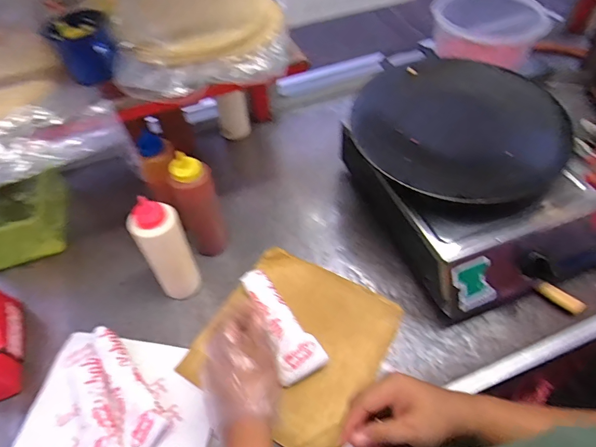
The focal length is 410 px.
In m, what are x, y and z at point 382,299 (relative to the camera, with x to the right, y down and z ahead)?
(0.134, 0.120, 0.649)

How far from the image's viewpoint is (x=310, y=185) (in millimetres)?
834

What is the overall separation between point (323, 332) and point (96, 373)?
1.071 ft

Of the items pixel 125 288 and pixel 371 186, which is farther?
pixel 371 186

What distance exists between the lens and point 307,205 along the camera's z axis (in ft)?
2.60

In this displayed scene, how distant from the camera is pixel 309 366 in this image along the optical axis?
0.57m

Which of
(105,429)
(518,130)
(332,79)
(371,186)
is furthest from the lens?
(332,79)

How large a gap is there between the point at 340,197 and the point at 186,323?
360 mm

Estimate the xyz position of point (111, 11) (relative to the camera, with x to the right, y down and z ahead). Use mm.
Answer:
(-253, -288, 552)

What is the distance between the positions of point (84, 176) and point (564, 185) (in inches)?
33.40

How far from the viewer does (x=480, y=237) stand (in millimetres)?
576

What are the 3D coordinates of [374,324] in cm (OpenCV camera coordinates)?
(11.7, 15.3, 62.2)

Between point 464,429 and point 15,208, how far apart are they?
85.6 centimetres

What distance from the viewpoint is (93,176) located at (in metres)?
0.82

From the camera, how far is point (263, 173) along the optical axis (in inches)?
34.62

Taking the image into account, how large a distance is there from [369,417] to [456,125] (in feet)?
1.62

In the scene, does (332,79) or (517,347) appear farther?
(332,79)

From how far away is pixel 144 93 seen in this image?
0.51 m

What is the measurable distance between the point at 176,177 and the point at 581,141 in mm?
723

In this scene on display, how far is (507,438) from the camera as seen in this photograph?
41.9 cm

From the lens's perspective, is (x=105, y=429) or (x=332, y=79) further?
(x=332, y=79)

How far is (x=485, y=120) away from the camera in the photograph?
0.69m

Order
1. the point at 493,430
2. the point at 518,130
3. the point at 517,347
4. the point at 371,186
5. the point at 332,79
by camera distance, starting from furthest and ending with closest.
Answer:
the point at 332,79, the point at 371,186, the point at 518,130, the point at 517,347, the point at 493,430
